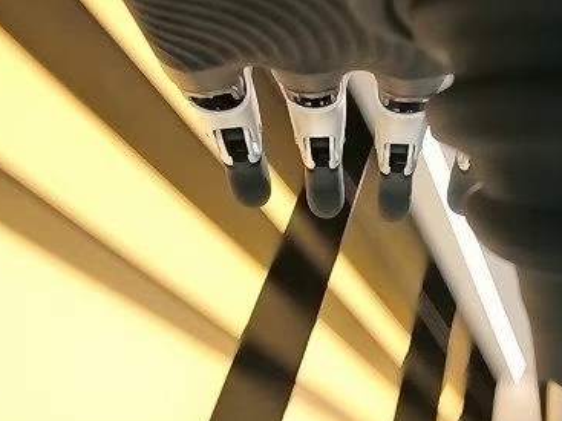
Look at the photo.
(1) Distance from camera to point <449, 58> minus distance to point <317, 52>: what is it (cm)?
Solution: -3.0 centimetres
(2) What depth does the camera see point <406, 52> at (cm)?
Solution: 9.2 centimetres
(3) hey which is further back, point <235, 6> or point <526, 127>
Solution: point <235, 6>
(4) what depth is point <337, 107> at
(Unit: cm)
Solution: 16.4 centimetres
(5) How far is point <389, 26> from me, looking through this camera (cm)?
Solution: 7.3 centimetres
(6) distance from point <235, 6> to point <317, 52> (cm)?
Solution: 1.5 centimetres
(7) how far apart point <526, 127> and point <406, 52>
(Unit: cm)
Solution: 3.9 centimetres
